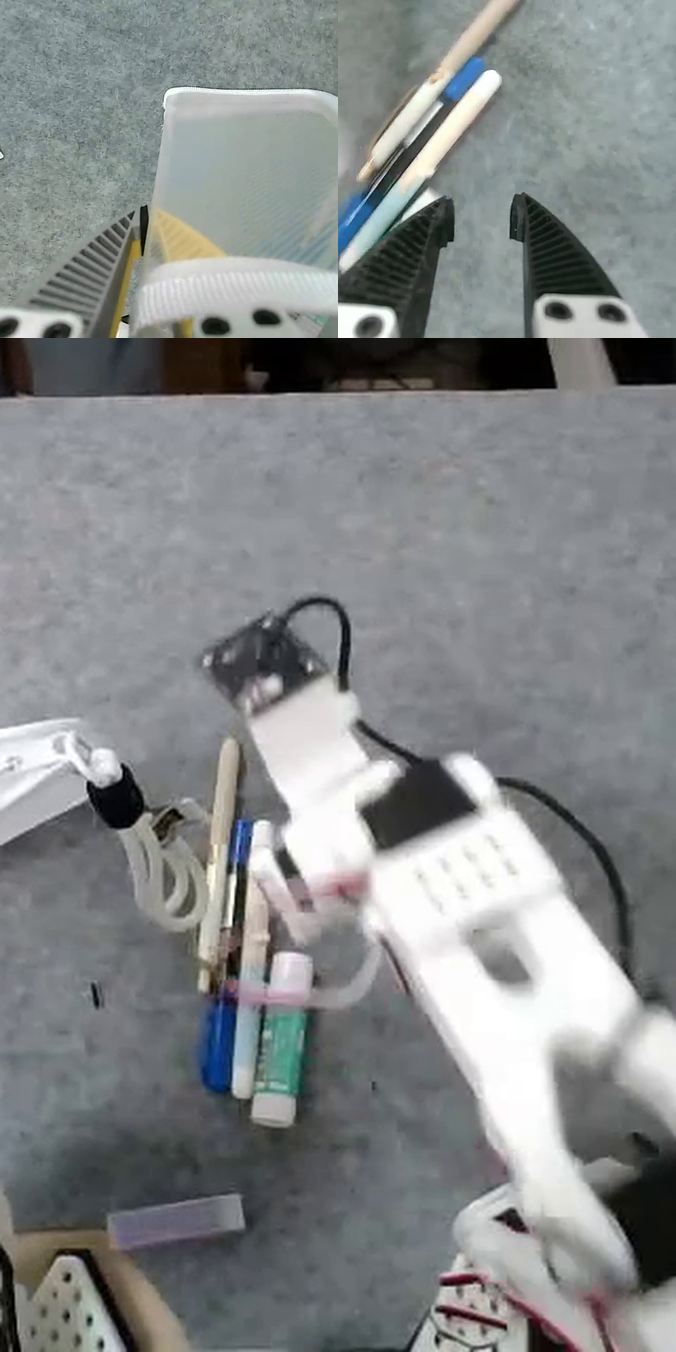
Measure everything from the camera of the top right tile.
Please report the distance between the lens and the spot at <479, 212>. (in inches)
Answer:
7.4
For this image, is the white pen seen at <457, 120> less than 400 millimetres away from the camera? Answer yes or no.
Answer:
Yes
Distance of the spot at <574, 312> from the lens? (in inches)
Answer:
3.0
